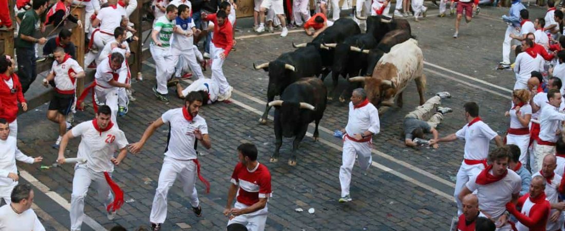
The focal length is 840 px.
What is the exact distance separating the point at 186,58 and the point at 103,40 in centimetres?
169

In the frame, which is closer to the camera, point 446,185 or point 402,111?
point 446,185

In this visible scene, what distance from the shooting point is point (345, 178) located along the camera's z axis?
1216cm

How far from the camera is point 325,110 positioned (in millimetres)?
16625

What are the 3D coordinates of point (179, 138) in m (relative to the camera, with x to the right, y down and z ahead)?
(-1.30, 0.29, 10.53)

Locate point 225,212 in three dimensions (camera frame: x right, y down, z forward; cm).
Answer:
(-66, 112, 962)

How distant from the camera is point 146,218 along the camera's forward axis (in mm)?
11109

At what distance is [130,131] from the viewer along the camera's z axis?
14430 mm

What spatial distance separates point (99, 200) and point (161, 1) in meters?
7.63

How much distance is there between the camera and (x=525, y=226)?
30.9ft

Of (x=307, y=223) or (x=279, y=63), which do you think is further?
(x=279, y=63)

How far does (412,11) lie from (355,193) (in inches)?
595

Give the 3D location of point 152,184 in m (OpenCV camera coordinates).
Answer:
(-1.91, 1.01, 12.30)

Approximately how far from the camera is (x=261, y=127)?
15203 mm

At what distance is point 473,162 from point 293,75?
537 cm

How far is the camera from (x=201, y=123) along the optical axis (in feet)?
34.8

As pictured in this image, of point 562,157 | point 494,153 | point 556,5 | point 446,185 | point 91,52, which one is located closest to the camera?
point 494,153

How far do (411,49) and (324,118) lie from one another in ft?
9.06

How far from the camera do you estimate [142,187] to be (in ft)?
39.9

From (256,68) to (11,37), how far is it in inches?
180

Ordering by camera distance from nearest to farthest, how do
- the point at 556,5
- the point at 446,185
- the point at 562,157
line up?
the point at 562,157
the point at 446,185
the point at 556,5

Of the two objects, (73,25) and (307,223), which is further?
(73,25)

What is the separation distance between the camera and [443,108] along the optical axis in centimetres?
1698
